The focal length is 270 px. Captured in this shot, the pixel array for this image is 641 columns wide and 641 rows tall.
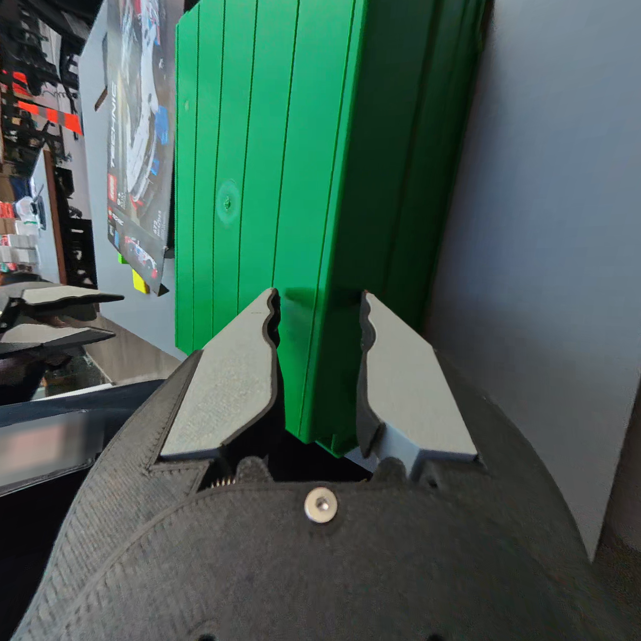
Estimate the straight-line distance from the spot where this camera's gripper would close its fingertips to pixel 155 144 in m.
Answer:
0.34

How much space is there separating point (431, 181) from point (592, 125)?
79 millimetres

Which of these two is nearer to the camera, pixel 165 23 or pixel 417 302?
pixel 417 302

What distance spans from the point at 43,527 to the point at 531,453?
0.35 metres

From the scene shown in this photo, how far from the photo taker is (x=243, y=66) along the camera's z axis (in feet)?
0.54

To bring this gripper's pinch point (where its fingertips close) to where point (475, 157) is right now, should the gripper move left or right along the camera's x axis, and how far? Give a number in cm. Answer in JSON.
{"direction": "right", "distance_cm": 10.1}

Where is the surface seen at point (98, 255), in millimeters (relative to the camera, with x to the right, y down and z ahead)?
(-710, -209, 862)

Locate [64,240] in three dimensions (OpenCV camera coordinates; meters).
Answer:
(-1.583, -0.492, 1.662)

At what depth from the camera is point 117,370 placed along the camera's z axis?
4.02 meters

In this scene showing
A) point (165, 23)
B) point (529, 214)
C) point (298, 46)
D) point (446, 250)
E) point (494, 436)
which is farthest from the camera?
point (165, 23)

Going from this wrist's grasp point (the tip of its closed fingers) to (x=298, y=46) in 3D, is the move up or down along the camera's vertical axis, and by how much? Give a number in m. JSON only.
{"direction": "up", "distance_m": 0.123}

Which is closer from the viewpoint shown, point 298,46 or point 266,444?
point 266,444

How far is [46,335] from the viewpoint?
0.997 feet

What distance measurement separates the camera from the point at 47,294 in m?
0.33

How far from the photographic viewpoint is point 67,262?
171.9cm

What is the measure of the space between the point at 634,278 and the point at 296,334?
0.17 m

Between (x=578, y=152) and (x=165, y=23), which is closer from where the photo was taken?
(x=578, y=152)

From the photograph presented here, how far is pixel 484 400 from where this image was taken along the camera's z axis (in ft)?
0.25

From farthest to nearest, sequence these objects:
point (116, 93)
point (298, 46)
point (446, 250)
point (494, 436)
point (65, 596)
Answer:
1. point (116, 93)
2. point (446, 250)
3. point (298, 46)
4. point (494, 436)
5. point (65, 596)

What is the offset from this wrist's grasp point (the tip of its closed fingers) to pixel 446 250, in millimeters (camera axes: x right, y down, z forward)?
(90, -35, 38)

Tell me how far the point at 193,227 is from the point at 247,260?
0.263 feet

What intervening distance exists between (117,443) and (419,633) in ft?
0.23

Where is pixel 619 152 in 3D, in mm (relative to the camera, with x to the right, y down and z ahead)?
(149, -84, 134)

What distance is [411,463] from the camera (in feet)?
0.21

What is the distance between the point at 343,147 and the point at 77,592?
0.506ft

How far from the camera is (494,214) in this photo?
171 millimetres

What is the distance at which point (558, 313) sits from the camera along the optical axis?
15.5 centimetres
